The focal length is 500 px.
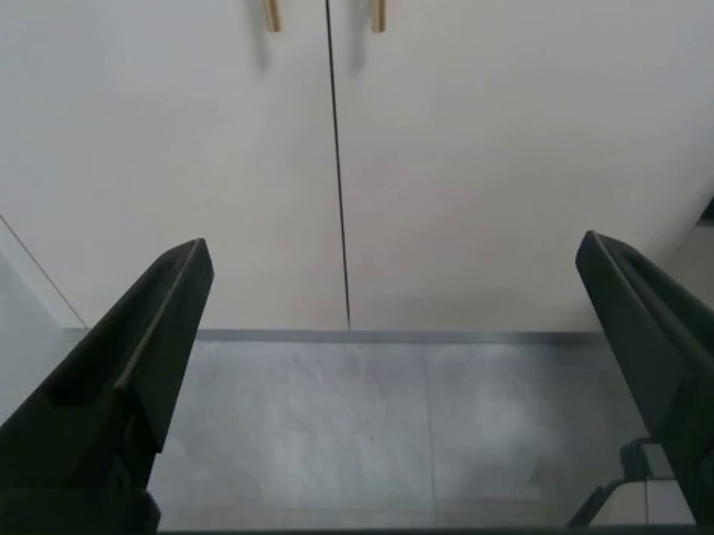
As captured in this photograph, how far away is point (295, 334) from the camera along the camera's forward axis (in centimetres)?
81.5

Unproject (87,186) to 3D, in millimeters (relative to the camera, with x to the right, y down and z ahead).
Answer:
(-290, -87, 539)

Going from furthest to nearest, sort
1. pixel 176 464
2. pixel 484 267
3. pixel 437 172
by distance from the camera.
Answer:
pixel 176 464, pixel 484 267, pixel 437 172

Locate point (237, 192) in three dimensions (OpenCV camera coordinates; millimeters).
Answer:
(-126, -79, 529)

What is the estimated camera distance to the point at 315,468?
2.346 ft

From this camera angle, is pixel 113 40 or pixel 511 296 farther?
pixel 511 296

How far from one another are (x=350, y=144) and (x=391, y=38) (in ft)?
0.348

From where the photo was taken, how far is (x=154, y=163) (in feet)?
1.666

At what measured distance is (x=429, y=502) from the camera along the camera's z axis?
0.686m

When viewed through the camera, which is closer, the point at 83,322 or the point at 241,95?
the point at 241,95

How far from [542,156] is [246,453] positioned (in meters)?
0.567

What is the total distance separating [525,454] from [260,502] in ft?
1.266

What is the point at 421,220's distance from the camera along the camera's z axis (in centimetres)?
55.1

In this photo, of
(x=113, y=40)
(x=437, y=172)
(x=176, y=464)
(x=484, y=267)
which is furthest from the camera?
(x=176, y=464)

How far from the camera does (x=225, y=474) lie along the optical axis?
2.332 ft

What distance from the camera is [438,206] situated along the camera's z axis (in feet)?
1.756

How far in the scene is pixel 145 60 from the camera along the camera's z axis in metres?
0.426

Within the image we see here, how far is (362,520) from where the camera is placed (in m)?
0.678

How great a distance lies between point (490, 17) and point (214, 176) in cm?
29.8

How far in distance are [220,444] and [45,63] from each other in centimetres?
53.6

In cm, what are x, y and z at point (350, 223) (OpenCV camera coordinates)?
(-0.7, -5.0, 55.7)

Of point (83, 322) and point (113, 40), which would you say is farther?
point (83, 322)

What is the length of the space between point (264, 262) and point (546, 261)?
0.341 metres
